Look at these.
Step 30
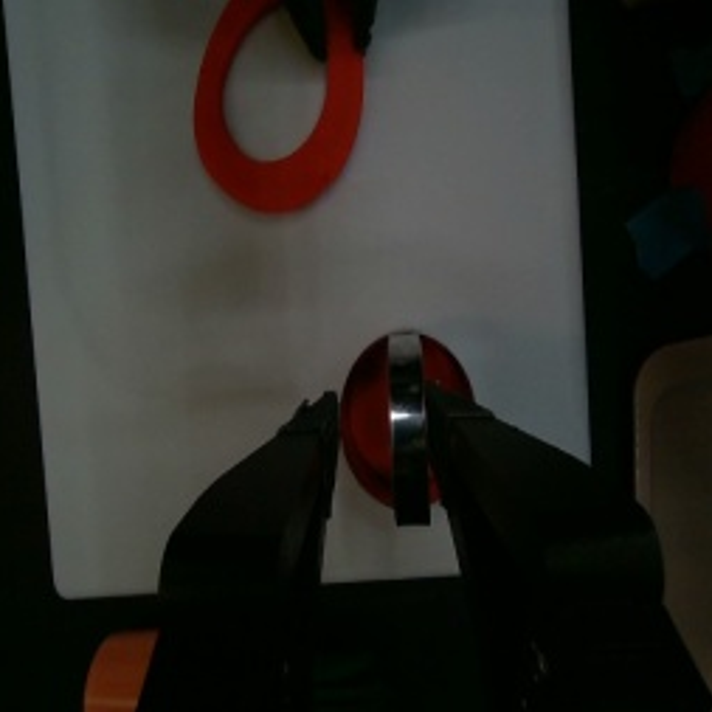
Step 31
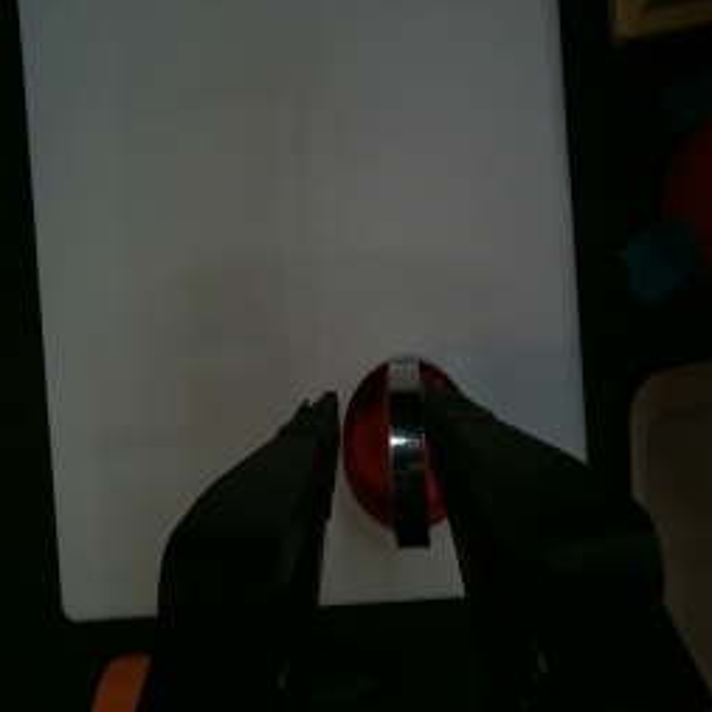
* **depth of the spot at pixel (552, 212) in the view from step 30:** 19 centimeters
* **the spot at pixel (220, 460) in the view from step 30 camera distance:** 20 centimeters
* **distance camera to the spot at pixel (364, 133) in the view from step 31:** 20 centimeters
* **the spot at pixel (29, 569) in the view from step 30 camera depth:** 22 centimeters
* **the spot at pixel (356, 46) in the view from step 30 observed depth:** 19 centimeters
